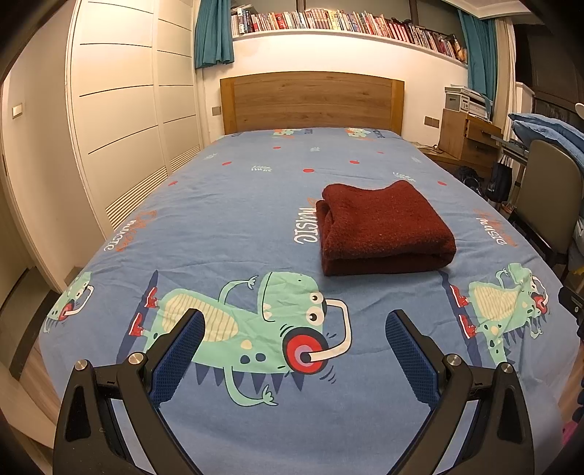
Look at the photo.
What's the camera depth reading for the point at 263,419 in cm? Reply in plain English.
From the lens, the point at 263,419 is about 20.5 cm away.

Find the depth of the point at 333,288. In cm, please. Reply in plain English.
The point at 333,288 sits 35.6 cm from the camera.

the point at 153,184 or the point at 218,332 nearer to camera
Reply in plain English.
For the point at 153,184 versus the point at 218,332, closer to the camera is the point at 218,332.

Camera-to-point at 227,424 range in cm? Reply in plain English.
The photo places the point at 227,424 at a depth of 19.7 cm.

what's the real distance the point at 153,184 to the point at 263,419
In cm, please. Reply in plain English.
The segment joining the point at 153,184 and the point at 263,419 has a length of 149.1 cm.

